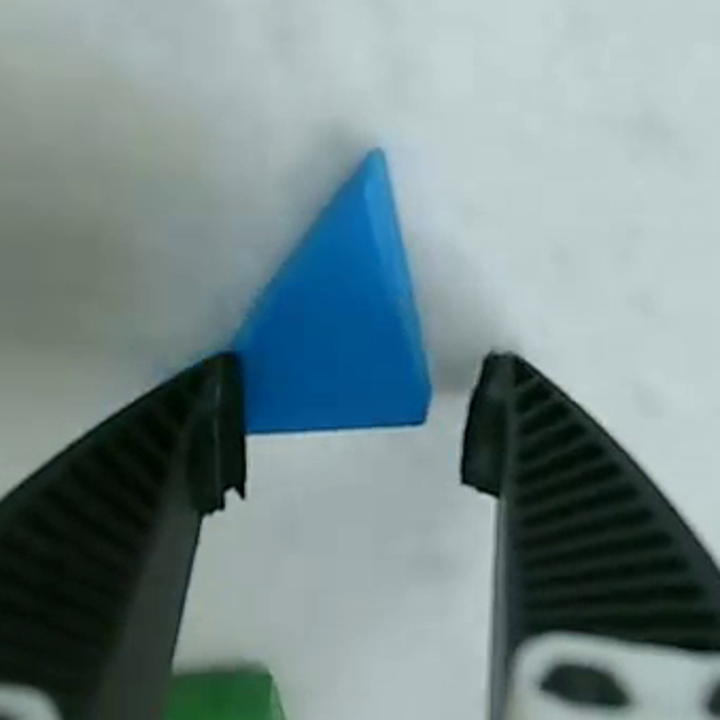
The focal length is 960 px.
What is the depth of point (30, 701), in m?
0.07
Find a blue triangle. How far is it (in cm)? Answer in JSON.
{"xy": [336, 323], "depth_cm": 11.2}
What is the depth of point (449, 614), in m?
0.14
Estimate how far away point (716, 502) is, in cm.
12.4
